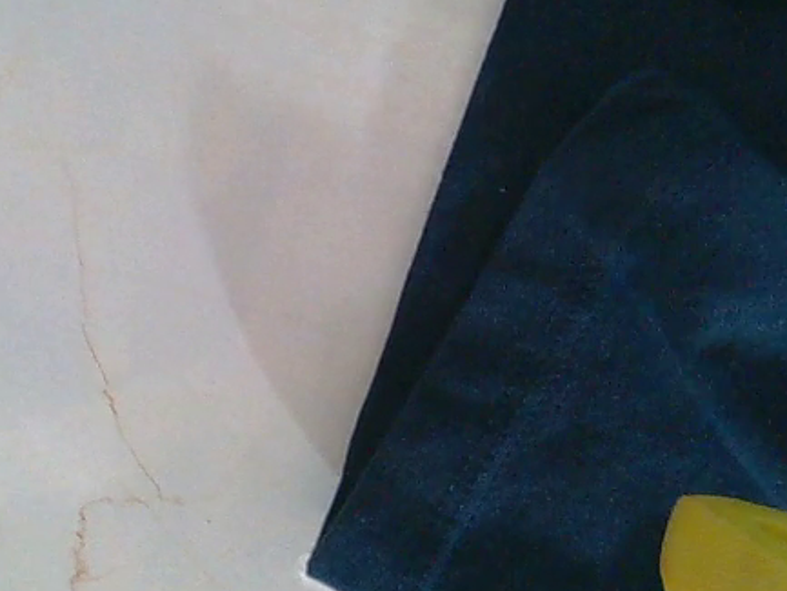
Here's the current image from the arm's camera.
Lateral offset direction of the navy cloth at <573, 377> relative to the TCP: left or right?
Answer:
right
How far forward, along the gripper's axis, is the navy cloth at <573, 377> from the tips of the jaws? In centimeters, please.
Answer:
5.1
